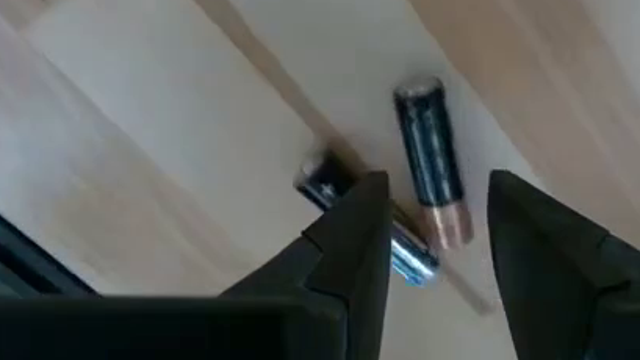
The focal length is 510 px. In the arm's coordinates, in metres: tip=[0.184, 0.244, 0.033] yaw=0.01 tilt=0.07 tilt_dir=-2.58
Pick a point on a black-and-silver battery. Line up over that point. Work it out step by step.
Black-and-silver battery: at (420, 94)
Going straight down, the gripper lands at: (432, 142)
Offset right in the image ≈ -0.003 m
Offset up in the image ≈ 0.012 m
Image right, in the arm's axes = (cos(yaw), sin(yaw)) = (cos(0.01), sin(0.01)) = (1.000, 0.010)
Image up, in the arm's axes = (-sin(yaw), cos(yaw)) = (-0.010, 1.000)
Move = offset right * image right + offset up * image up = -0.003 * (1.000, 0.010) + 0.012 * (-0.010, 1.000) = (-0.003, 0.012) m
Target = tip + move = (0.184, 0.244) + (-0.003, 0.012) = (0.181, 0.256) m
Distance to move = sqrt((-0.003)^2 + 0.012^2) = 0.012 m
Lined up already (within 0.02 m)? 0.012 < 0.02, so yes
